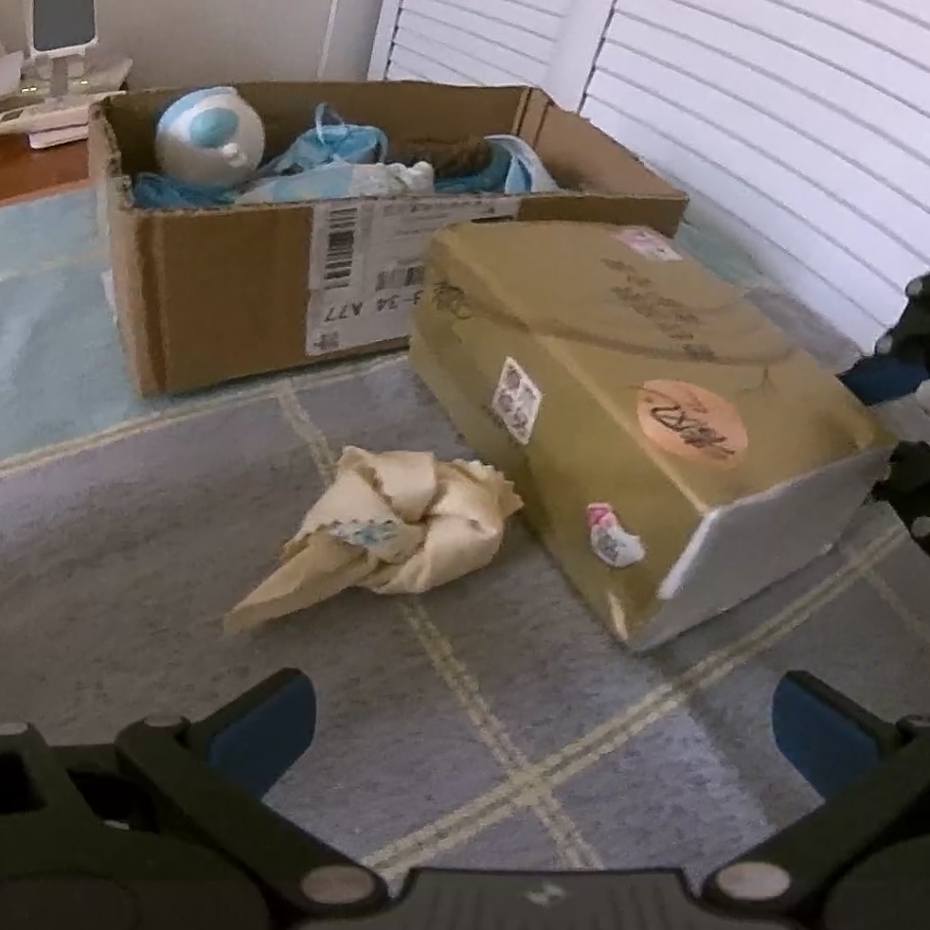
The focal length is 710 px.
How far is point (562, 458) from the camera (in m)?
0.187
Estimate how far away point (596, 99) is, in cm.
49.4
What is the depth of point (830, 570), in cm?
23.5
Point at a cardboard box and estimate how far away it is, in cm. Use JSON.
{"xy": [229, 294], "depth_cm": 19.3}
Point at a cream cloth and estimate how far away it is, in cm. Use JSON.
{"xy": [402, 520], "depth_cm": 16.9}
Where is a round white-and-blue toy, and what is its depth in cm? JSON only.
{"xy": [208, 140], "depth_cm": 22.1}
